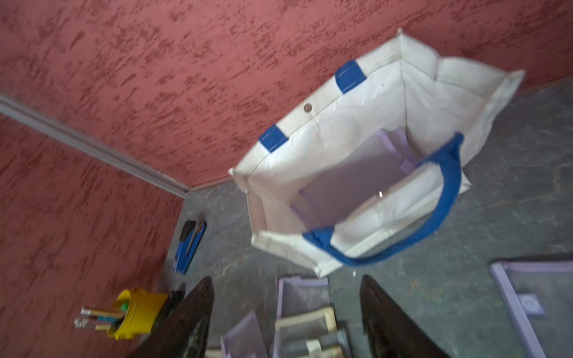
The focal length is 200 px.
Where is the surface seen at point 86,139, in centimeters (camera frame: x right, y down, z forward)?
(-61.0, -10.3, 62.0)

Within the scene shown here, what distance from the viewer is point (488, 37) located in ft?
1.022

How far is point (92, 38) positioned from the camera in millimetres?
357

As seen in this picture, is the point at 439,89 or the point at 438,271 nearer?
the point at 439,89

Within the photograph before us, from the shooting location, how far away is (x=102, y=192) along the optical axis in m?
0.653

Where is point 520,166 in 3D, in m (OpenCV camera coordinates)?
(0.382, -0.012, 0.321)

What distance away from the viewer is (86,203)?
614 mm

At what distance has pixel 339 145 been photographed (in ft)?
1.221

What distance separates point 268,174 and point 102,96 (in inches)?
17.69

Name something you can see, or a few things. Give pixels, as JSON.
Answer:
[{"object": "lilac pencil pouch", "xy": [356, 173]}]

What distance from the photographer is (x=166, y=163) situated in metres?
0.725

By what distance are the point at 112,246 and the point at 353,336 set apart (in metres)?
0.739

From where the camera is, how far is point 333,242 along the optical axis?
269 mm

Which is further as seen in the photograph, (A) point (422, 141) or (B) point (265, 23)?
(A) point (422, 141)

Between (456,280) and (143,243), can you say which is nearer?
(456,280)

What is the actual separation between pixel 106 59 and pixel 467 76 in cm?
58.1

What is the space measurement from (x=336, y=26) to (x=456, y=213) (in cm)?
34.9

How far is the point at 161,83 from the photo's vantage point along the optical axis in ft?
1.403
